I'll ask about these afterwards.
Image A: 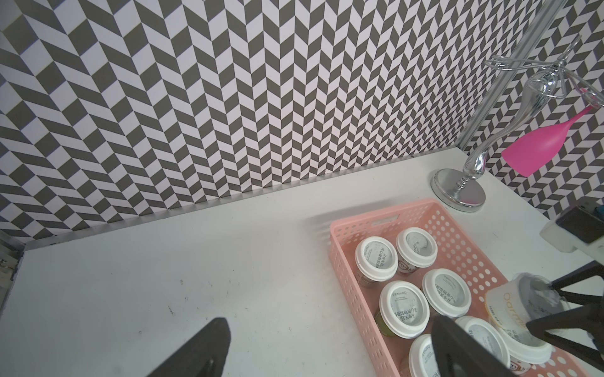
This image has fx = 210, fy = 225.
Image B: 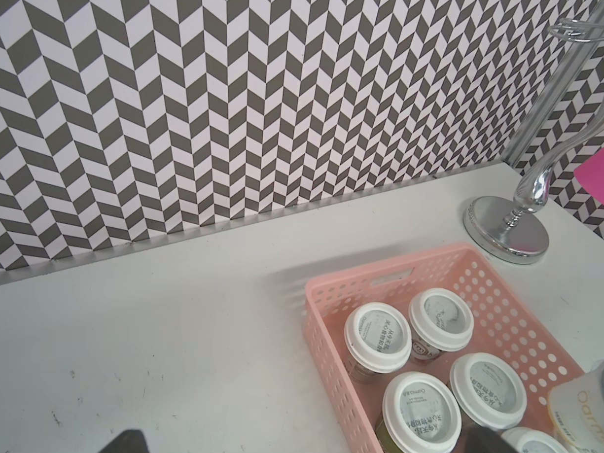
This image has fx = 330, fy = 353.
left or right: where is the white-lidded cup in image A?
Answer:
right
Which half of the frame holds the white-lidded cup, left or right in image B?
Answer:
right
